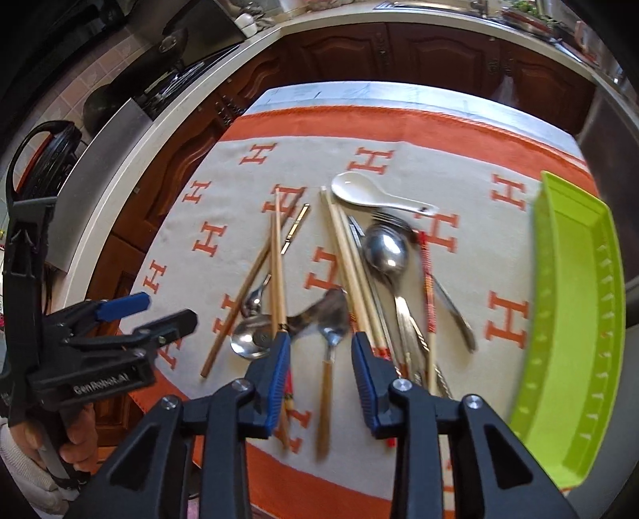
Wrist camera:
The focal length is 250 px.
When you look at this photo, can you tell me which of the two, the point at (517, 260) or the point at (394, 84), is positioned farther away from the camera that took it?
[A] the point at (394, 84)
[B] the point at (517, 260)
[A]
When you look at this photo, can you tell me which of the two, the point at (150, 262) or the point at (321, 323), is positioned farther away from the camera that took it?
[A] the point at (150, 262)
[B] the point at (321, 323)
[A]
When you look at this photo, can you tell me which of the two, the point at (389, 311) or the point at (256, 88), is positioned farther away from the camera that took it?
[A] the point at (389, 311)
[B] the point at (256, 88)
[B]
